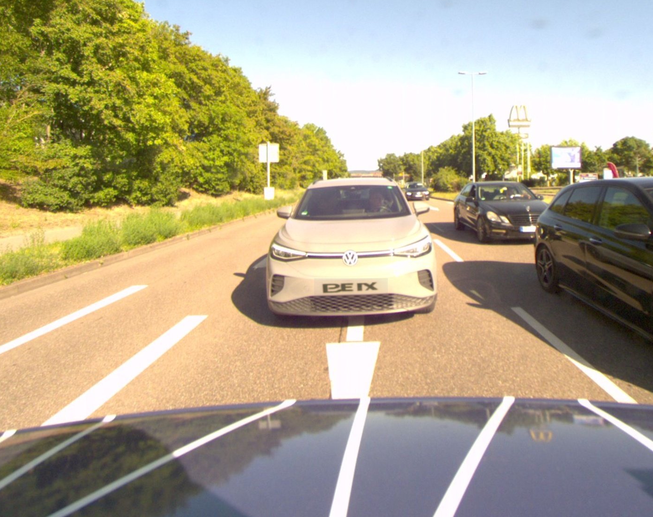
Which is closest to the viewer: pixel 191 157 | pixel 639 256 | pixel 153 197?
pixel 639 256

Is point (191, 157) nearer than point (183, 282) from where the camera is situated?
No

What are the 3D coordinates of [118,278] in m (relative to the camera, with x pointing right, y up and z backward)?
(-3.94, -0.32, -8.77)

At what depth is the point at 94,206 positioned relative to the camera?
18.1 metres

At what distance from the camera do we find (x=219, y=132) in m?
28.9

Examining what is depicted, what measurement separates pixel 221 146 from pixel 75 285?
863 inches

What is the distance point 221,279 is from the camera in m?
8.12

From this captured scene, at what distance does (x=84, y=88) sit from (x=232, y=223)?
721 cm

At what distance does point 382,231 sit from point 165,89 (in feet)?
49.3

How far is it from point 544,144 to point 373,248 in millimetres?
81485

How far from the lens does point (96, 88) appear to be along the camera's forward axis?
13997mm

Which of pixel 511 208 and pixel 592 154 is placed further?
pixel 592 154

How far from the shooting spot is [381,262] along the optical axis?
428 cm

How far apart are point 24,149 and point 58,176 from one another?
3.85 m

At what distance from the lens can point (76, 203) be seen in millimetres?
16052

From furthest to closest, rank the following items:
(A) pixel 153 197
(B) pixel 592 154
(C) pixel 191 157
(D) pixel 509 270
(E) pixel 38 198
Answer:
(B) pixel 592 154 > (C) pixel 191 157 > (A) pixel 153 197 > (E) pixel 38 198 > (D) pixel 509 270

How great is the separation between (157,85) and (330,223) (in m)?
14.7

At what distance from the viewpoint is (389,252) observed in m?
4.40

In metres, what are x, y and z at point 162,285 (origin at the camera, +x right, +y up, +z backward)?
(-2.79, -0.41, -7.86)

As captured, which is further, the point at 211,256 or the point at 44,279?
the point at 211,256

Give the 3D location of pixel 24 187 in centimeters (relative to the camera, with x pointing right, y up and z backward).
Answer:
(-967, 241, -1454)

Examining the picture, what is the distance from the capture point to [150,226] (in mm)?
11889

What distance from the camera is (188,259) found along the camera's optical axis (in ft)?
34.4
